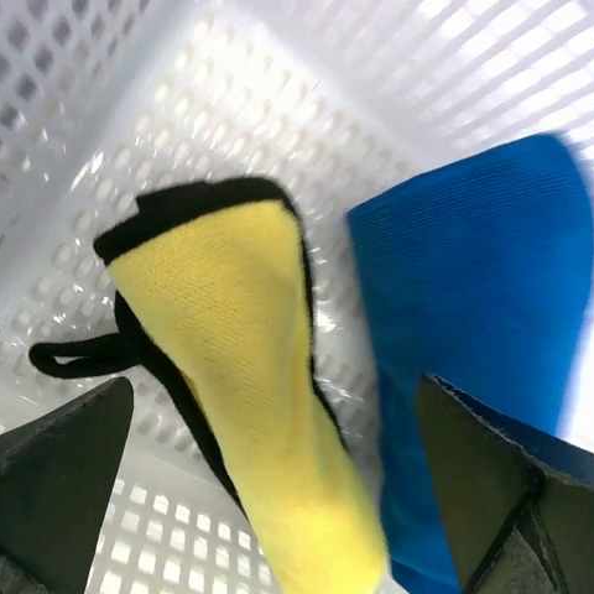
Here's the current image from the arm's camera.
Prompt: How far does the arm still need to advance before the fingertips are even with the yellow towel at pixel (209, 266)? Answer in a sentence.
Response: To be level with the yellow towel, the gripper must still advance 4.2 centimetres.

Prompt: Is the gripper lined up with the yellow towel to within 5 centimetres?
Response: Yes.

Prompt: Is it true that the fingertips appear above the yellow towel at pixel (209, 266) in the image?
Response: No.

